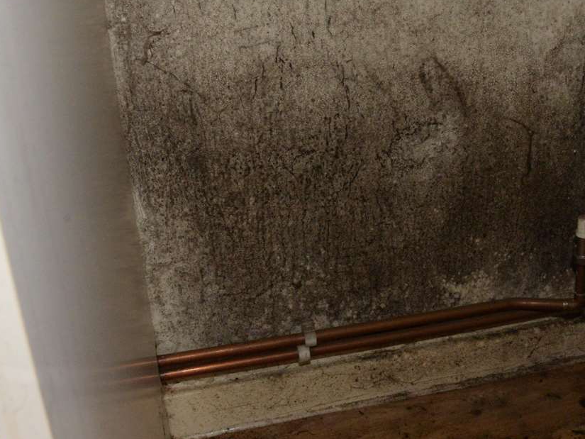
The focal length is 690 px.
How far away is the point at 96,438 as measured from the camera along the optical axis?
0.59m

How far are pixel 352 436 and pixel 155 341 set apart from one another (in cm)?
38

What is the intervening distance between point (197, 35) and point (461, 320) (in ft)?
2.25

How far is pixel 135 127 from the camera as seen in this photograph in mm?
1050

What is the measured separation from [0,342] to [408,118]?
32.0 inches

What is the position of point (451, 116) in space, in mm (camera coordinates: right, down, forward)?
(265, -172, 1116)

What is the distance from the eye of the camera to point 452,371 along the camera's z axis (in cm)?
131

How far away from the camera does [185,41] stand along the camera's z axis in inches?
39.6

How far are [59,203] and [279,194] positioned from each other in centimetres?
62

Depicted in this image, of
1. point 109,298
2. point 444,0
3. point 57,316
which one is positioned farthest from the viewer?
point 444,0

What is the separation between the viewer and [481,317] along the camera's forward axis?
126 centimetres

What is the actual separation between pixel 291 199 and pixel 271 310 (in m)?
0.21

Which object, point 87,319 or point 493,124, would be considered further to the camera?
point 493,124

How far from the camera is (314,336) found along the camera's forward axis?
3.96ft

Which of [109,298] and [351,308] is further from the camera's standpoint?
[351,308]

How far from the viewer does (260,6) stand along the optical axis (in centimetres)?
100

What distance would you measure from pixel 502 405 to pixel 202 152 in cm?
71

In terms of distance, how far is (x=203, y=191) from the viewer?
1.11 meters

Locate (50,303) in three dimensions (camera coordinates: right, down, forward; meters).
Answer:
(-0.15, 0.05, 0.47)

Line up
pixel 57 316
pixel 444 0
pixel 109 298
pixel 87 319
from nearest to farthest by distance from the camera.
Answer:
pixel 57 316, pixel 87 319, pixel 109 298, pixel 444 0

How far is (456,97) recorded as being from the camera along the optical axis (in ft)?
3.62

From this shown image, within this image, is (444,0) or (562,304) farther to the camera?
(562,304)

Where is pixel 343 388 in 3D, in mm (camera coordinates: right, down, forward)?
(97, 310, 1284)
